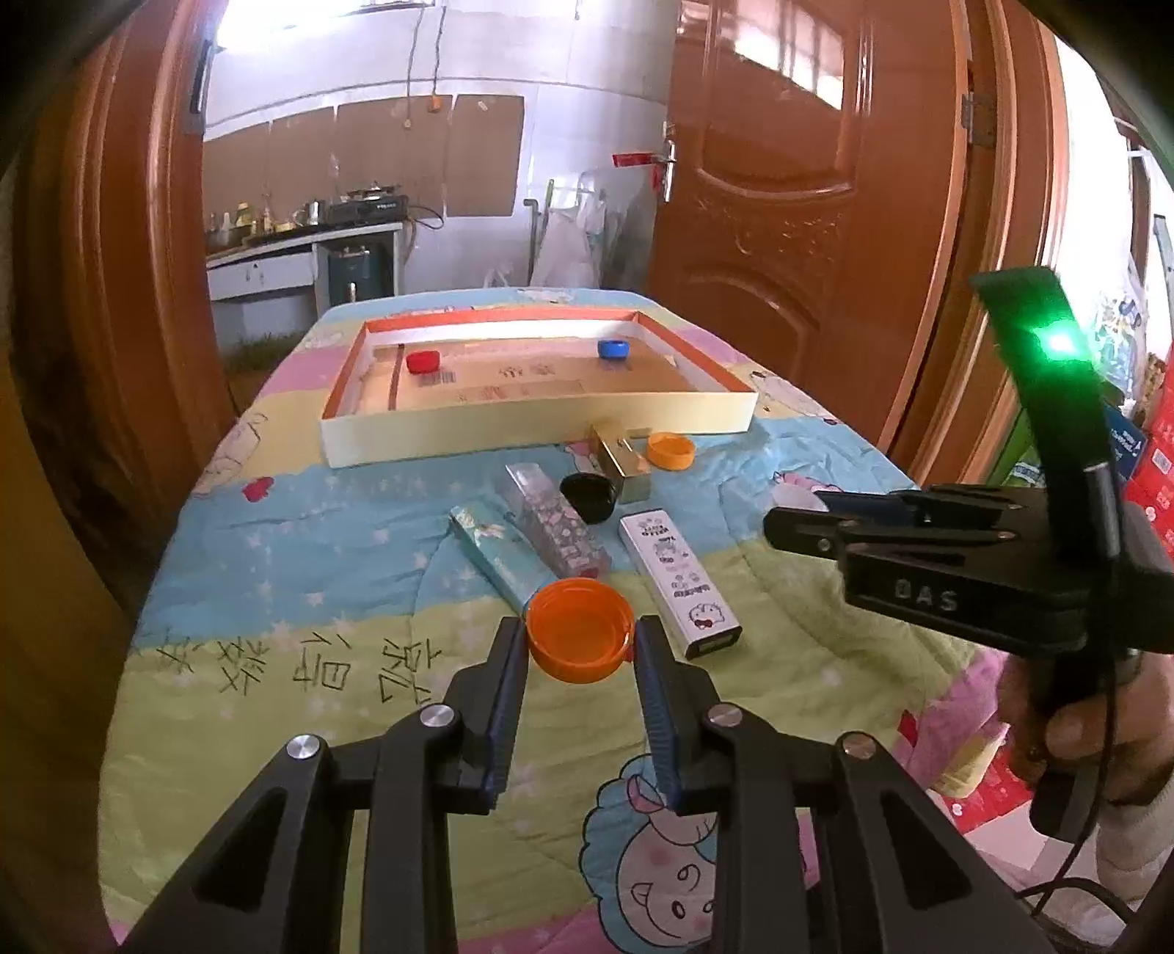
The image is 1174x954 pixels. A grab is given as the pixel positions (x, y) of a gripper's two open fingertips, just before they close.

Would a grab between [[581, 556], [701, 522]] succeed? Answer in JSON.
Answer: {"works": false, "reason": "blocked"}

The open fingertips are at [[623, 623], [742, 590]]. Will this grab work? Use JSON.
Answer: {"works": true}

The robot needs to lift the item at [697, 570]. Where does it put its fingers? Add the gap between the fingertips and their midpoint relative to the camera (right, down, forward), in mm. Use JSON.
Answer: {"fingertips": [[623, 589], [715, 569]], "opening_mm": 47, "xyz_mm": [40, 29, 197]}

